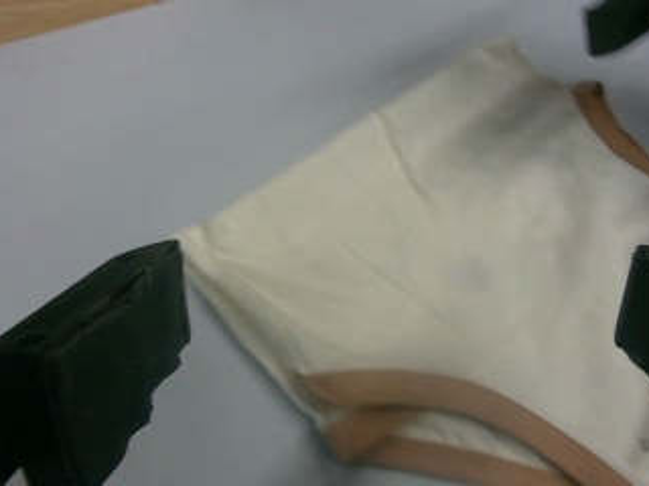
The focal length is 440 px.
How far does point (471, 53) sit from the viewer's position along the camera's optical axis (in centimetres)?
31.5

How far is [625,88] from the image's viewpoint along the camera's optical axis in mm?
313

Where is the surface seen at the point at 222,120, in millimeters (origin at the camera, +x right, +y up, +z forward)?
(-54, 65, 240)

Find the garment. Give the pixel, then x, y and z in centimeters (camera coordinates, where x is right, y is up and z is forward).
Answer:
(459,252), at (6.3, -0.4, 20.0)

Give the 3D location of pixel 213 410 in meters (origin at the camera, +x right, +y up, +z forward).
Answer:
(-0.036, -0.056, 0.150)

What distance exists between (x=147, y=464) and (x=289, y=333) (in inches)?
2.39

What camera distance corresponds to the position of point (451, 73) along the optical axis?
0.29 m

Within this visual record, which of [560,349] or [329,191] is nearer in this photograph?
[560,349]

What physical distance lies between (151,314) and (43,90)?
222 millimetres

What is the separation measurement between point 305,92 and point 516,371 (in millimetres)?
191

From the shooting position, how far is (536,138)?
0.26m

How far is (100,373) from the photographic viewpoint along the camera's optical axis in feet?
0.21

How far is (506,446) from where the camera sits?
5.85 inches

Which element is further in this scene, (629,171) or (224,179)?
(629,171)

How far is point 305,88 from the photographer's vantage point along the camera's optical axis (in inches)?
10.50

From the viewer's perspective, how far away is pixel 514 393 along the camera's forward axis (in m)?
0.16

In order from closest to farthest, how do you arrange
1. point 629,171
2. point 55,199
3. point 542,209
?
point 55,199
point 542,209
point 629,171

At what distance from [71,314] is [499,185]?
0.21m
